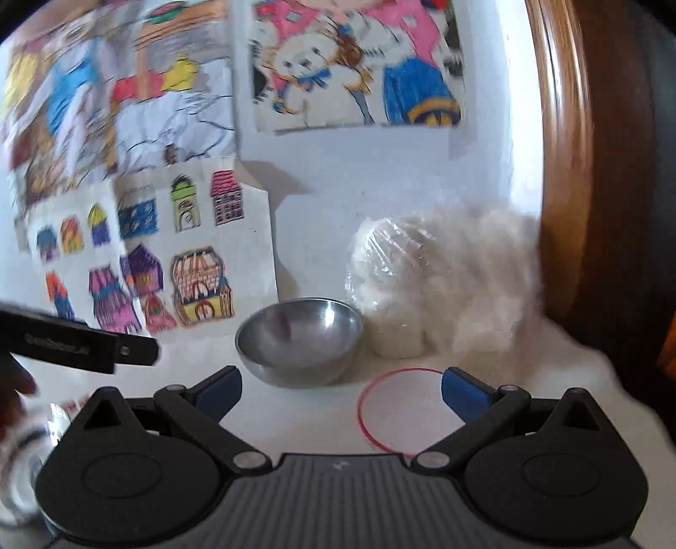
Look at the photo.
Question: In this photo, does the metal bowl at (x=299, y=339) lie less than 0.7 meters from the point the shot was taken from? Return a boolean.
Answer: True

Question: what is distance between the metal bowl at (x=299, y=339) and the bench at (x=415, y=479)
Round it.
Answer: 0.28 meters

Question: Find the depth of the bench at (x=415, y=479). Round it.
Answer: 0.05 meters

Question: camera to pixel (x=189, y=129) distance pls
Round it.
Answer: 0.29 meters

Question: What's the depth of pixel (x=289, y=125) in this frame? Round it.
Answer: 0.31 meters

Question: Compute the norm of the vector from pixel (x=192, y=75) to pixel (x=573, y=351). Round it.
Answer: 0.53 meters

